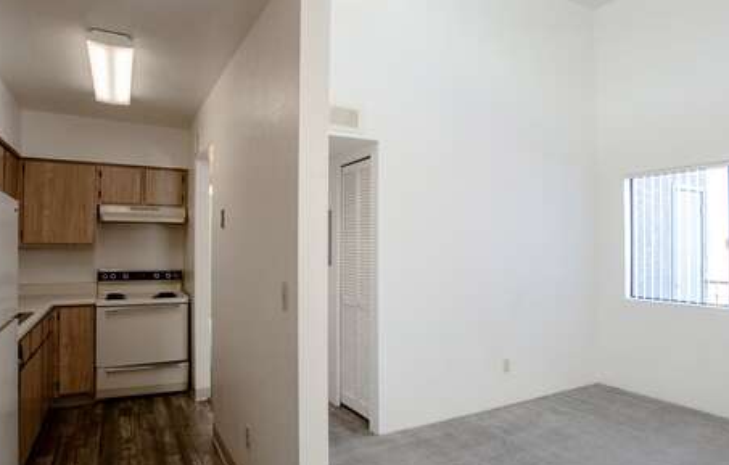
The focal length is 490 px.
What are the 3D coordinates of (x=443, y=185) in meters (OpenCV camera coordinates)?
(0.66, -0.38, 4.05)

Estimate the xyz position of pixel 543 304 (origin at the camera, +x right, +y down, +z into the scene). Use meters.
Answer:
(1.70, 0.69, 4.56)

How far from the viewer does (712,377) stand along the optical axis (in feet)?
12.9

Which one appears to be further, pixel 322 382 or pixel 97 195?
pixel 97 195

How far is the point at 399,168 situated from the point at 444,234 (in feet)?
2.19

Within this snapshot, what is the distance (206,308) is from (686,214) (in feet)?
14.8

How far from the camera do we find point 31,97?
434 cm

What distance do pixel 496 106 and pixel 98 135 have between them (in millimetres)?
3818

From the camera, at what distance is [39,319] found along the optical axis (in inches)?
145

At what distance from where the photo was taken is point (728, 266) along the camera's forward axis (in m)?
4.02

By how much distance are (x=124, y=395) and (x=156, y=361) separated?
41cm

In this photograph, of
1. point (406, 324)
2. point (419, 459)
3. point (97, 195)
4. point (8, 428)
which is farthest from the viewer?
point (97, 195)

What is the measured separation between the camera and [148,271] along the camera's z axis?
210 inches

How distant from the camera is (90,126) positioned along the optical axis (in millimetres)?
5003

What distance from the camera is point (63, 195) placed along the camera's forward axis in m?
4.81

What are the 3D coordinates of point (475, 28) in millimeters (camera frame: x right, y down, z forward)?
(970, -1764, 4256)

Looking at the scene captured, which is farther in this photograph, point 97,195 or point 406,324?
point 97,195

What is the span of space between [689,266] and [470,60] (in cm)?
272

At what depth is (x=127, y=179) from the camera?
16.5 ft

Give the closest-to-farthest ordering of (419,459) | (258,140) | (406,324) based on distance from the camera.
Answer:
(258,140) < (419,459) < (406,324)

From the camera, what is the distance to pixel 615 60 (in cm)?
486

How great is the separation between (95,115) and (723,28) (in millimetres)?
5645
